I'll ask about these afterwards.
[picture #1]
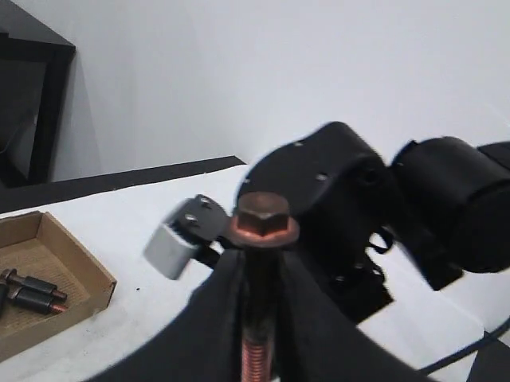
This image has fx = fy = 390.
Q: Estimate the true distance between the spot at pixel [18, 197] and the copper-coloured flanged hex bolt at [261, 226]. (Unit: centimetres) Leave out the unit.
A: 60.5
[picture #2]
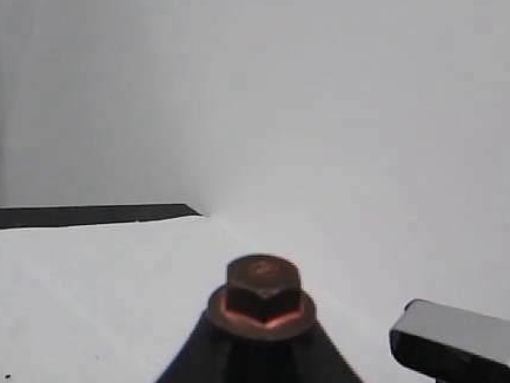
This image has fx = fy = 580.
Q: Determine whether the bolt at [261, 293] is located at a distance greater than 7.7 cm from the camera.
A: yes
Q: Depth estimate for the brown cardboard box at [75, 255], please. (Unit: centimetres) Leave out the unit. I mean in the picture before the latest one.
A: 48.9
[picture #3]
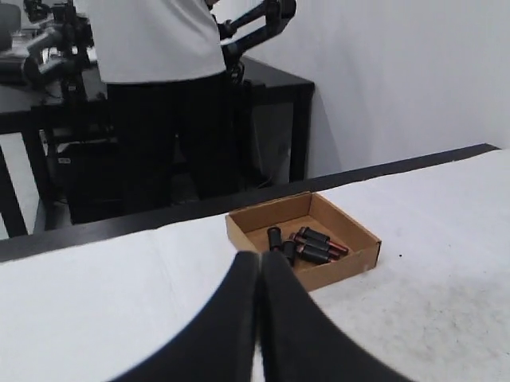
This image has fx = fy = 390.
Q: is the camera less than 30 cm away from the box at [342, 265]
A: no
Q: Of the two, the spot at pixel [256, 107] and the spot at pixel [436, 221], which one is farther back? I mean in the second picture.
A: spot at pixel [256, 107]
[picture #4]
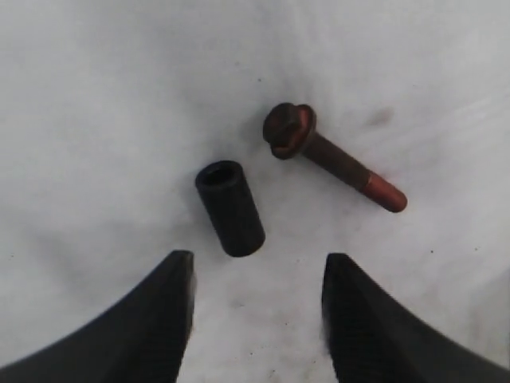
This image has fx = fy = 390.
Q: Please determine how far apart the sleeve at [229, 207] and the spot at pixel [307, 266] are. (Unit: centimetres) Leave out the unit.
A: 6.5
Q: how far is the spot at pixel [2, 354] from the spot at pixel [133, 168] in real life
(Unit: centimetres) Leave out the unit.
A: 11.1
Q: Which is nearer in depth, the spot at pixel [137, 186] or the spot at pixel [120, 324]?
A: spot at pixel [120, 324]
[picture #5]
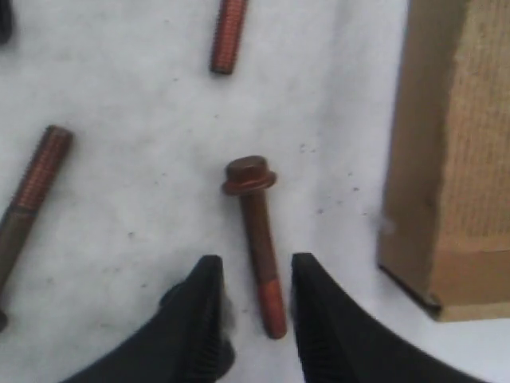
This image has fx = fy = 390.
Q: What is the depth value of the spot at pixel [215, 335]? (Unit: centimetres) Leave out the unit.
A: 10.1
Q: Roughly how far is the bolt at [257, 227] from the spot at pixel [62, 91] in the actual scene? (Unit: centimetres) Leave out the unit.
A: 8.3
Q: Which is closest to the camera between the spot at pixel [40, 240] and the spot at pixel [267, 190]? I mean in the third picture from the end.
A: spot at pixel [40, 240]
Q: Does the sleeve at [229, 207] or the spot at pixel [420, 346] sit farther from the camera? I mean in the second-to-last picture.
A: sleeve at [229, 207]
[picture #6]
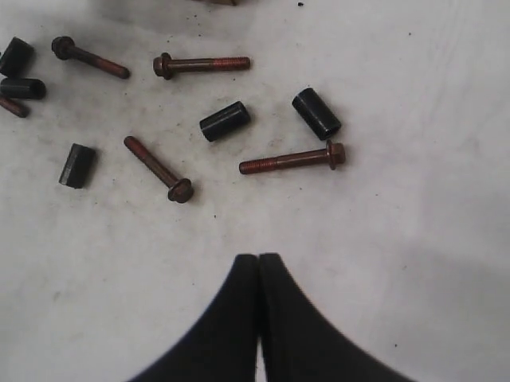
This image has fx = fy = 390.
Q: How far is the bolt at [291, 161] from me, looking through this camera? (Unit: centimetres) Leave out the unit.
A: 26.8
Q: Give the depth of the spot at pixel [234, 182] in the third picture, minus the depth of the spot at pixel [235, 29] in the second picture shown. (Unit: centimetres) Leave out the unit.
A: 51.5
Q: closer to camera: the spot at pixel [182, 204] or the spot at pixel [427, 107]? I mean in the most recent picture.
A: spot at pixel [427, 107]
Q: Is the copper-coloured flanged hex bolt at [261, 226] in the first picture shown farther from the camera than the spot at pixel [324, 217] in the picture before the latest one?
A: no
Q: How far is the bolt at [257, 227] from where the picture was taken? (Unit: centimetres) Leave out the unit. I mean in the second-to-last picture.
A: 14.7
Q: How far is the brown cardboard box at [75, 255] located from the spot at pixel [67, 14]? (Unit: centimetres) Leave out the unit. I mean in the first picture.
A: 119.0
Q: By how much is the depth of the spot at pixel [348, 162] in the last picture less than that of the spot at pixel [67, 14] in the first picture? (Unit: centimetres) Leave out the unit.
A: 111.8
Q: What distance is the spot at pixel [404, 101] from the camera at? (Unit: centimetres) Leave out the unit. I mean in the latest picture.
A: 26.1
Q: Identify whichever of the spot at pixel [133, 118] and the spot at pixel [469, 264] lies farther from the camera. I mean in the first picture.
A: spot at pixel [133, 118]
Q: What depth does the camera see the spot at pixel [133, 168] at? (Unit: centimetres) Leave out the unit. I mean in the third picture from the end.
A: 14.2
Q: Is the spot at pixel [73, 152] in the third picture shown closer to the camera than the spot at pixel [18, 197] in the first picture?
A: no
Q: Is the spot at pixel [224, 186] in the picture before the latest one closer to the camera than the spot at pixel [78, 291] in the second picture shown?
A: yes
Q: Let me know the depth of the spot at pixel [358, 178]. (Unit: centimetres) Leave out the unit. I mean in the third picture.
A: 77.0
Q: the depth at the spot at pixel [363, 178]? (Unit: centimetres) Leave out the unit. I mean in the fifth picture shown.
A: 16.5
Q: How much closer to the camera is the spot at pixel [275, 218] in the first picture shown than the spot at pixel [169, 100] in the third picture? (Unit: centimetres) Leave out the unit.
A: 110.6
